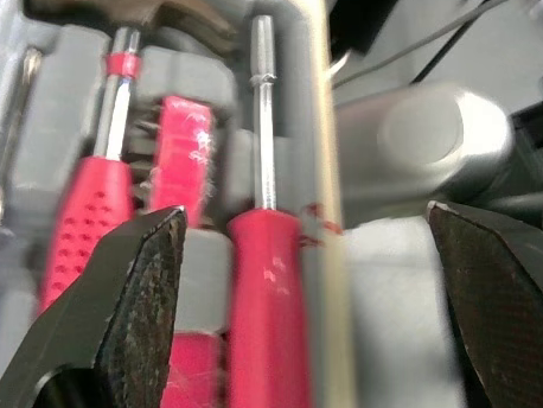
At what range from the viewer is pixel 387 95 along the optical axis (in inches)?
13.28

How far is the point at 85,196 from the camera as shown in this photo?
0.14 metres

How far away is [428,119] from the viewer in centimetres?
30.9

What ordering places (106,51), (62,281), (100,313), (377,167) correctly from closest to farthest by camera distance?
(100,313) → (62,281) → (106,51) → (377,167)

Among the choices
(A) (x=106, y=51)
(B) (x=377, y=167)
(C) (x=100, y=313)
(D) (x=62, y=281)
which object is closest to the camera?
(C) (x=100, y=313)

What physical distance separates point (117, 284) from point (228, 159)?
0.10 meters

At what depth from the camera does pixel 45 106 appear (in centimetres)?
14.4

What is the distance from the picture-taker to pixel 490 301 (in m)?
0.08

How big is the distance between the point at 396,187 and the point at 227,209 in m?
0.19

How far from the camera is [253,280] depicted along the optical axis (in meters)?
0.14

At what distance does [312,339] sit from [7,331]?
0.293ft

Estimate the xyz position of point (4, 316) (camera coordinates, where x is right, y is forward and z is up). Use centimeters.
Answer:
(-7.3, 12.8, -3.1)

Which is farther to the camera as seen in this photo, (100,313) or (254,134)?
(254,134)

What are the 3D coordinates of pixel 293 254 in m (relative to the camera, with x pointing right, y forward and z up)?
(0.007, 0.153, -0.016)

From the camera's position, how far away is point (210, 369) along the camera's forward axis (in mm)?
137

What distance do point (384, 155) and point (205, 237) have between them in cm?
19.8

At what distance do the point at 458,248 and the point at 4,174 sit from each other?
125 millimetres

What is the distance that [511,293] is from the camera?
0.07m

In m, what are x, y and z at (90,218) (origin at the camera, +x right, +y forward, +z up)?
(-0.052, 0.135, -0.004)

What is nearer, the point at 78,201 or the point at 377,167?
the point at 78,201

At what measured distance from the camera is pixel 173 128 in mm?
152

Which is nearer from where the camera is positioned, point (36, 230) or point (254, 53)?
point (36, 230)

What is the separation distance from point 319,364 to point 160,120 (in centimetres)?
9.7
